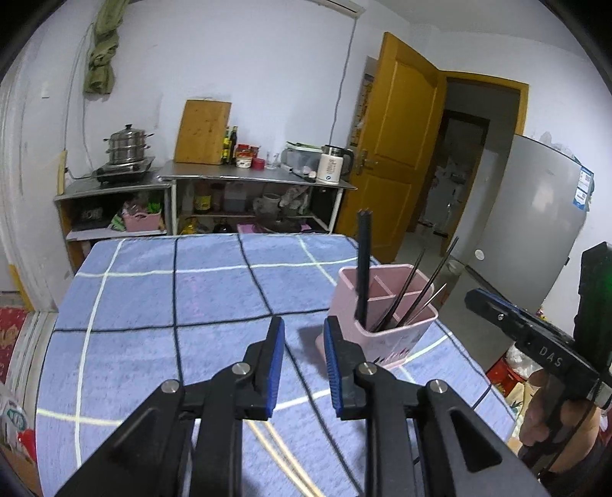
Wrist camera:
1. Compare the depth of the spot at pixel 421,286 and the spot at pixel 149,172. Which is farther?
spot at pixel 149,172
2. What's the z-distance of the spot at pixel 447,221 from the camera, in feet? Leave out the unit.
11.3
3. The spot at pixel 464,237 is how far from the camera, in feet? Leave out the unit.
8.1
